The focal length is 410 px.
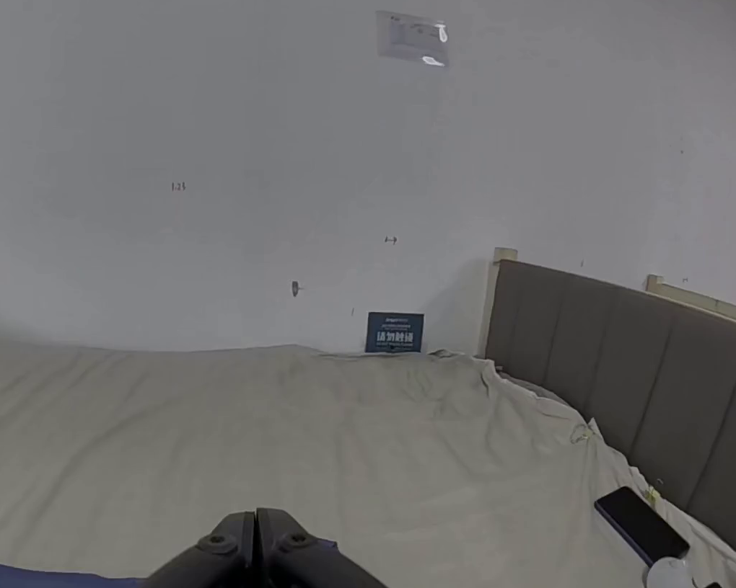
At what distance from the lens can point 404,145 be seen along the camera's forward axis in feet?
3.819

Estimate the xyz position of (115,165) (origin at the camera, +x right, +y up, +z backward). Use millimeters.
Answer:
(-683, 386, -968)

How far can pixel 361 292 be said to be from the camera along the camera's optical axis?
3.938 ft

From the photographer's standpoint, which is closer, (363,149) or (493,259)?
(363,149)

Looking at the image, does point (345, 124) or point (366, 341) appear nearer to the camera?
point (345, 124)

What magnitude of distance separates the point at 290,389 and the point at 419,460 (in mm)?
346

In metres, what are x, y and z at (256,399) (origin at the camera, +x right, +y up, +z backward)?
(-0.218, -0.210, -0.774)

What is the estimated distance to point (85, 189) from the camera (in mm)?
954

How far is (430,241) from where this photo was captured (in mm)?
1227

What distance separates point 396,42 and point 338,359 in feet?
3.125

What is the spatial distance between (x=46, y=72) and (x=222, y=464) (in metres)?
1.235

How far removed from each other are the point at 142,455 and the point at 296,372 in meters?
0.466

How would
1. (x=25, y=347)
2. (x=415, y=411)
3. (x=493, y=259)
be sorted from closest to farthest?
1. (x=415, y=411)
2. (x=25, y=347)
3. (x=493, y=259)

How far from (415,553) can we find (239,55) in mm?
1214

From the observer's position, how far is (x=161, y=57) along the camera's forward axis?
95.2 cm

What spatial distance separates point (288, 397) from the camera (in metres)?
0.803

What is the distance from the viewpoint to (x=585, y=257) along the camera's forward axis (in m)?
1.382

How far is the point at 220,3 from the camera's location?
96.7 centimetres

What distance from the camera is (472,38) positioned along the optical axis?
116.5 cm

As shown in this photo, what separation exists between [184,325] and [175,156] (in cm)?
48.8

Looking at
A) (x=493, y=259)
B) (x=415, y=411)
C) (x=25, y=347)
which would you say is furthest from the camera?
(x=493, y=259)

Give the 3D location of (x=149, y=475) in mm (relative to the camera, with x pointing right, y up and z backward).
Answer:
(-296, -253, -472)

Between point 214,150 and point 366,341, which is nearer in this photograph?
point 214,150
